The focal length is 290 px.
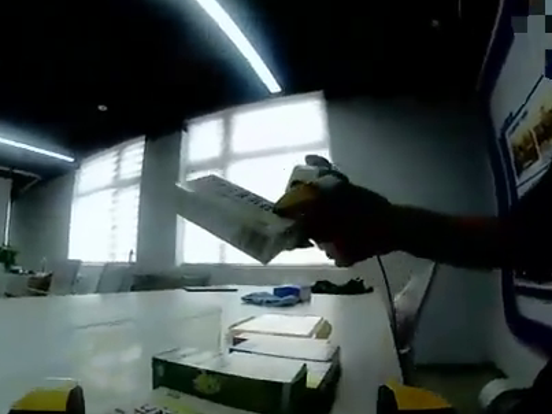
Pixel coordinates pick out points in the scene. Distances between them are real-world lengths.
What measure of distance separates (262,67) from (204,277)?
88.97 inches

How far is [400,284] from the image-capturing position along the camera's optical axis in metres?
2.315

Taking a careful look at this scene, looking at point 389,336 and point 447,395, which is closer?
point 389,336

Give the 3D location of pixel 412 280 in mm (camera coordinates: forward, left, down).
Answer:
(1183, -631, 304)

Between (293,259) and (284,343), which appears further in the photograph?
(293,259)

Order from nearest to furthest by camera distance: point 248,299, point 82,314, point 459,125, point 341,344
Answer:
1. point 341,344
2. point 82,314
3. point 248,299
4. point 459,125

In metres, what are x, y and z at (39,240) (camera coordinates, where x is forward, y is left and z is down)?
(4.463, 4.815, 0.485)

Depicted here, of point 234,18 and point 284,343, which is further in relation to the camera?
point 234,18

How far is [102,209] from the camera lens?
396.9 centimetres

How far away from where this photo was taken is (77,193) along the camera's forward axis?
14.158ft

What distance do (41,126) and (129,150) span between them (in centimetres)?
159.4

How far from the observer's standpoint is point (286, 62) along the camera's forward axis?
2.853 m

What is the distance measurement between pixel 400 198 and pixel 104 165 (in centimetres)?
429.4

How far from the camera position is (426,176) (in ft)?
7.917

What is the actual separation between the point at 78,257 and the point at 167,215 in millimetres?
2133

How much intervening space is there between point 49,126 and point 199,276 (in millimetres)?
3432

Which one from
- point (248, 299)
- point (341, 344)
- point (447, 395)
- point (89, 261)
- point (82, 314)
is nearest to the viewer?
point (341, 344)

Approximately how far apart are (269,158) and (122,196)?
2328 millimetres

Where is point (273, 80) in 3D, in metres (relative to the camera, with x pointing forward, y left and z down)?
(2.631, -0.006, -1.235)

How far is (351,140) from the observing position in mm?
2760

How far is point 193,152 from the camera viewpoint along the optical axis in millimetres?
3517

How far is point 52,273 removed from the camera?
2.461m

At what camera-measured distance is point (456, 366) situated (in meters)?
1.994
